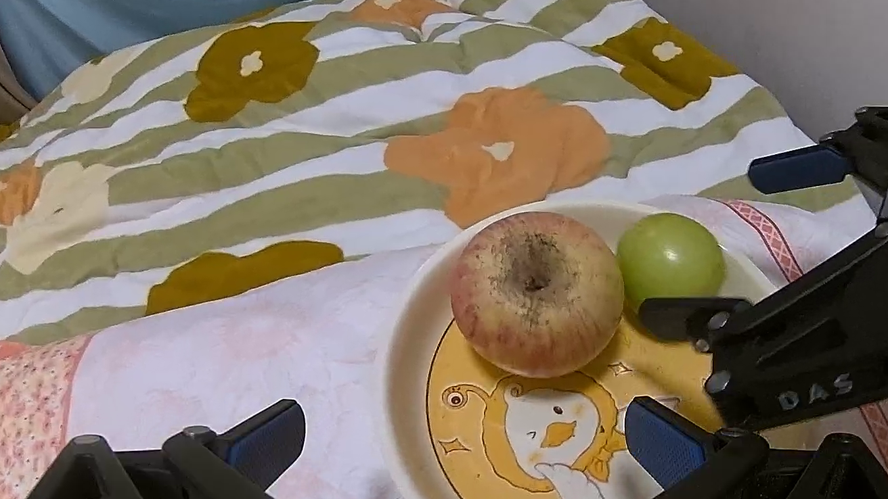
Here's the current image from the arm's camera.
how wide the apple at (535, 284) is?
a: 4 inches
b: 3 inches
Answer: b
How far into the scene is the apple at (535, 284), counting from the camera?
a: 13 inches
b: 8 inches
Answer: b
